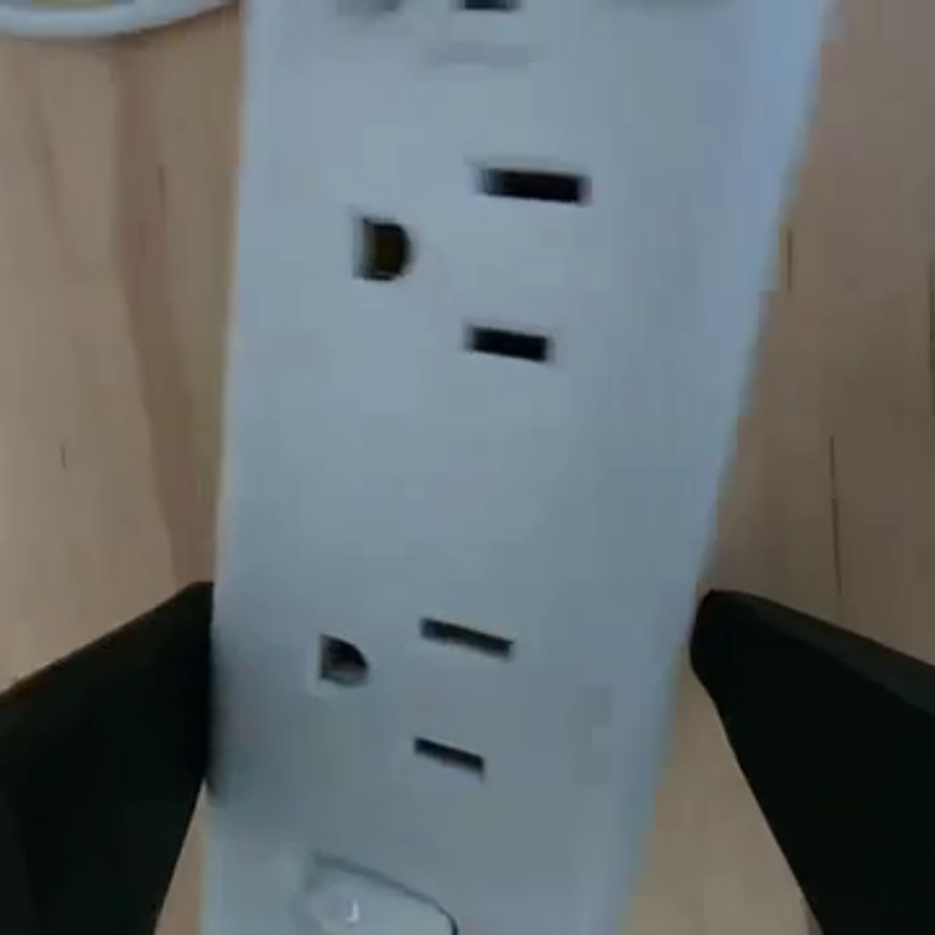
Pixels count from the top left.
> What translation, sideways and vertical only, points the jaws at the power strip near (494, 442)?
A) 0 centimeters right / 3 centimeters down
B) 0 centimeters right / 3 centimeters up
B)
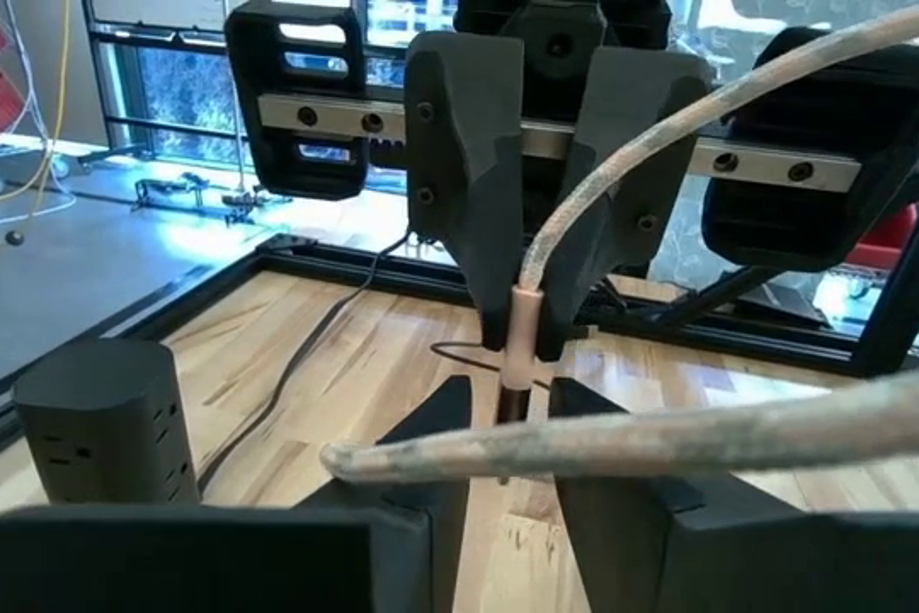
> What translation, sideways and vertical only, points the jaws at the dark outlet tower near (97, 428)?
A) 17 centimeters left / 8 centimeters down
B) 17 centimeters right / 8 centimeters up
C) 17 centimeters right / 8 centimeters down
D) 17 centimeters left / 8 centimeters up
A)
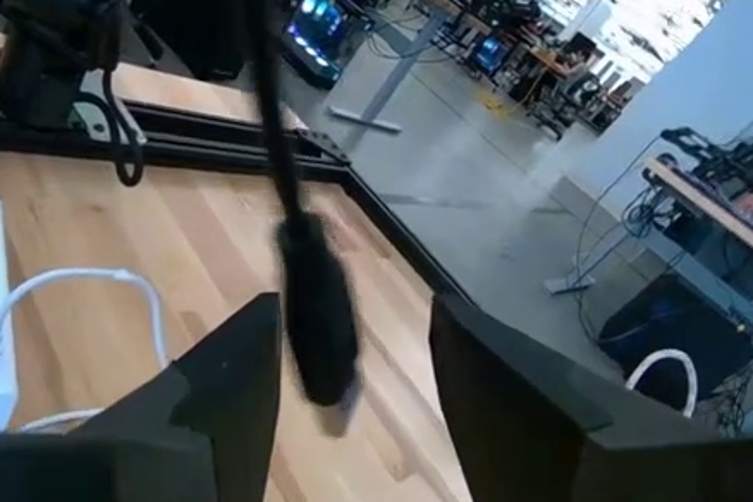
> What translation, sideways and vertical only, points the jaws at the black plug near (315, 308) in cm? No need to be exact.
1 centimeter left / 0 centimeters up.
